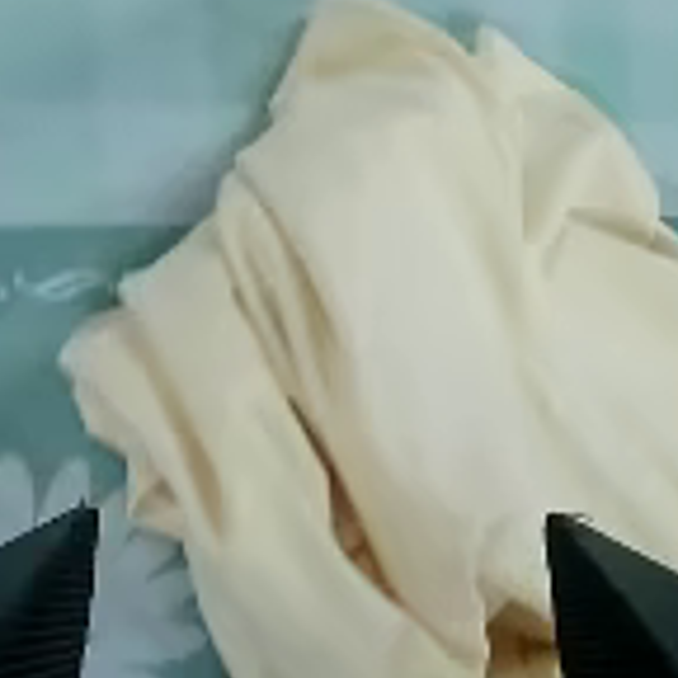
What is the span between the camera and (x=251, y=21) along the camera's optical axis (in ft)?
1.226

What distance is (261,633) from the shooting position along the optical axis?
33.9cm

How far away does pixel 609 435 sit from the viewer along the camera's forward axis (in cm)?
39.6

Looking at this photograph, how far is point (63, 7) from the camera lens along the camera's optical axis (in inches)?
13.37

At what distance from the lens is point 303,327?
1.071ft

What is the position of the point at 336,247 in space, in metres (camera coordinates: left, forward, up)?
(0.001, 0.325, 0.026)

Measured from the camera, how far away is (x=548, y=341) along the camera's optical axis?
14.91 inches

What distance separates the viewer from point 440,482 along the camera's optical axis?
0.340 meters

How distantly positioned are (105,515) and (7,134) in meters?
0.118

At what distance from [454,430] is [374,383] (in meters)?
0.032

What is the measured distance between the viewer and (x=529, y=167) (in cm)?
39.2

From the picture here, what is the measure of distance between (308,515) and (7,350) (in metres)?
0.101

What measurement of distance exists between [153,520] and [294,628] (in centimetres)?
5.5

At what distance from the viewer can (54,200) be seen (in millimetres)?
339

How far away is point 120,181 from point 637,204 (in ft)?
0.607

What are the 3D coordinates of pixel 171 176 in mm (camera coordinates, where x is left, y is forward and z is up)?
(53, 359, 51)

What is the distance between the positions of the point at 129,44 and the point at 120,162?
0.036 meters

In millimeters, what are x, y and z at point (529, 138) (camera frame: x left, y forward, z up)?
(-67, 398, 70)
